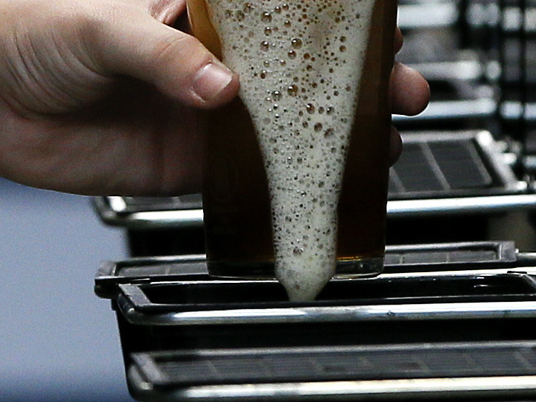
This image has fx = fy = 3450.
[request] Report the depth value at the glass base at (271,269). (in m)
[reply] 1.26 m
[request] Along whichever side is longest, how long is the glass base at (271,269) in m?
[reply] 0.06 m
